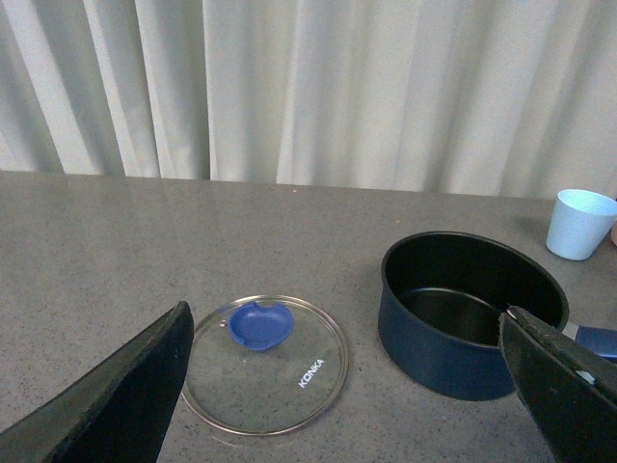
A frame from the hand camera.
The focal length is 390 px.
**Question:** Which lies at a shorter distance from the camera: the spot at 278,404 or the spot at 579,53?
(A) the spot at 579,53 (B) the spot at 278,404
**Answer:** (B)

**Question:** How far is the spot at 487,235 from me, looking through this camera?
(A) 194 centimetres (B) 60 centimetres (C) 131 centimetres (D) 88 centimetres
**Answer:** (B)

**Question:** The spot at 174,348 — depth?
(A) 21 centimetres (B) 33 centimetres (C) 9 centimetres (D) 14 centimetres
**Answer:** (C)

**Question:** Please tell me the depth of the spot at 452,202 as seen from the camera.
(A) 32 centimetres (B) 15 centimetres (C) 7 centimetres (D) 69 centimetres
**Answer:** (D)

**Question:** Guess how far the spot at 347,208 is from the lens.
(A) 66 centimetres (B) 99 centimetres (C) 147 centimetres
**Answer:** (A)

